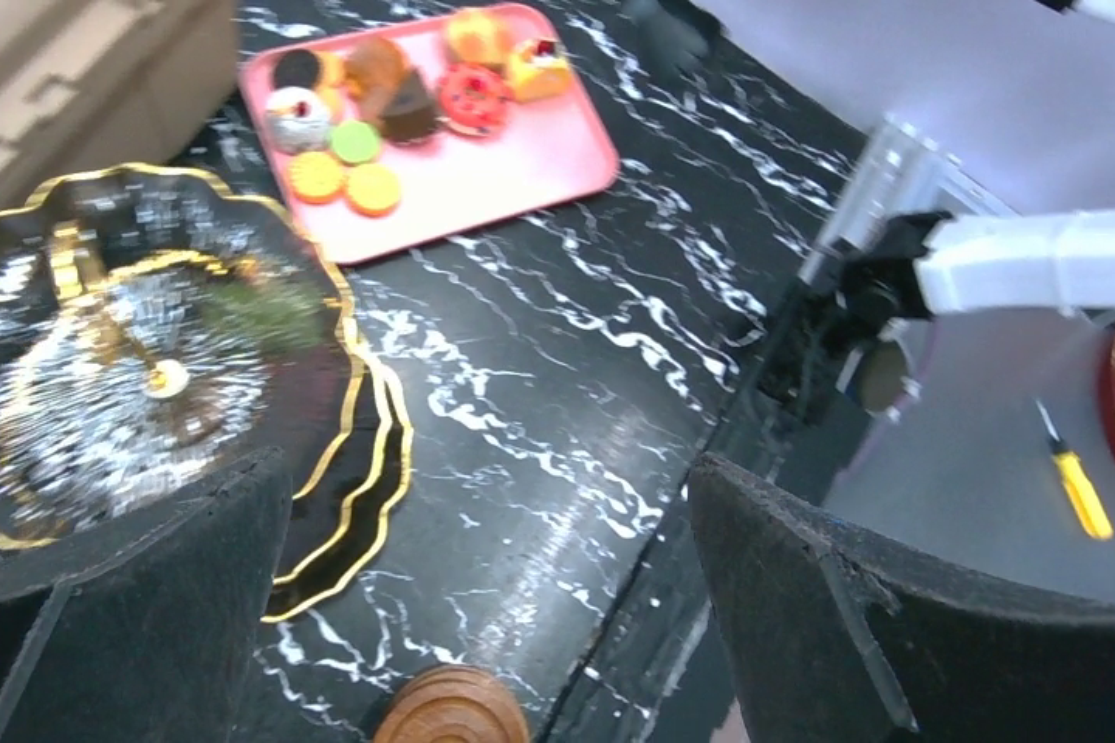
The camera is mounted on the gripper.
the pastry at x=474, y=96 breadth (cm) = 7.0
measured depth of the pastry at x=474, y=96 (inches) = 24.1
